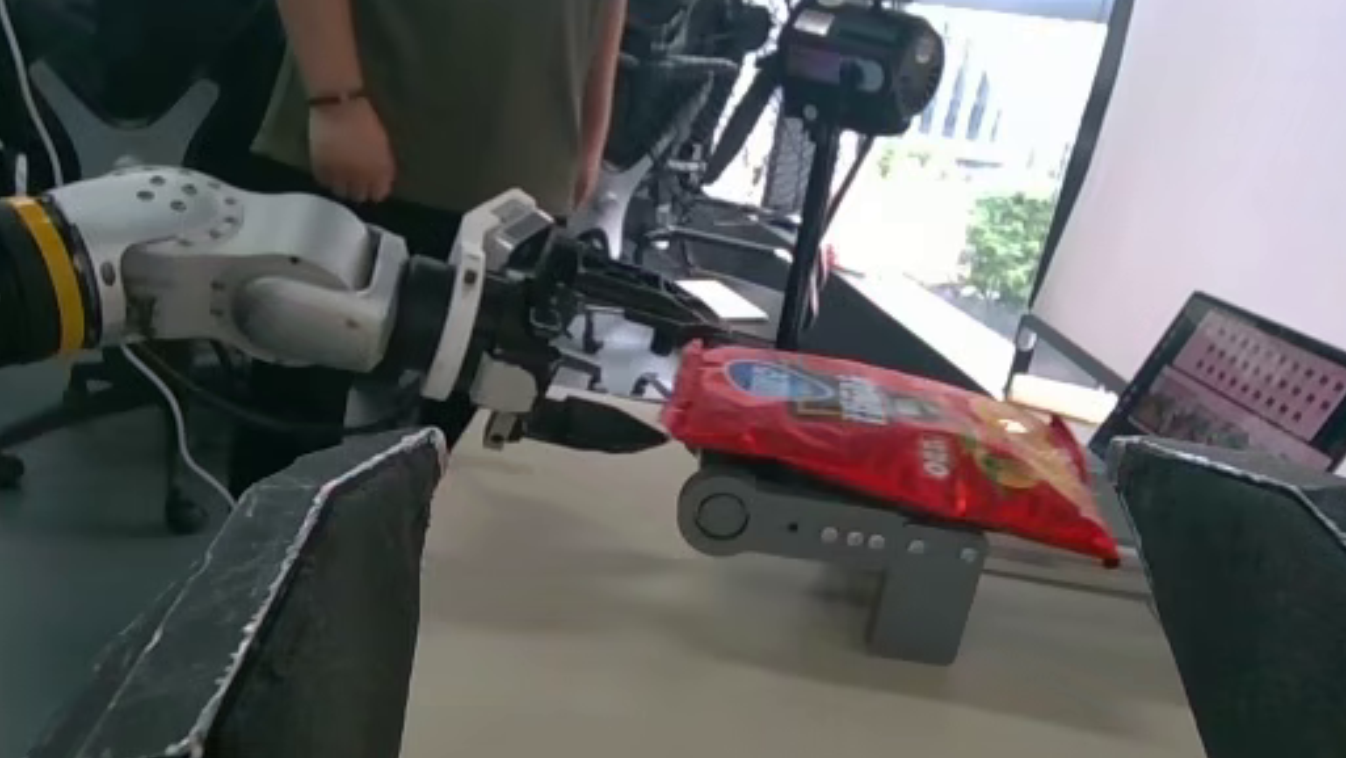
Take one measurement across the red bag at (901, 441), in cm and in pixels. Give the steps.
True span ~ 19.2 cm
Edges: (677, 379), (1089, 493)
Apparent span = sqrt((1089 - 677)**2 + (493 - 379)**2) = 427 px
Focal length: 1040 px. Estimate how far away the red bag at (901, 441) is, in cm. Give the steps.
Distance = focal length * true span / apparent span = 1040 * 19.2 / 427 = 46.8 cm
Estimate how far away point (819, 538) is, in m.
0.443
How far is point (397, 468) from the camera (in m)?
0.091
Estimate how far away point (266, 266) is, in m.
0.395
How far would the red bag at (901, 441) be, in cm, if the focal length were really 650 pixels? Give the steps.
Distance = focal length * true span / apparent span = 650 * 19.2 / 427 = 29.2 cm
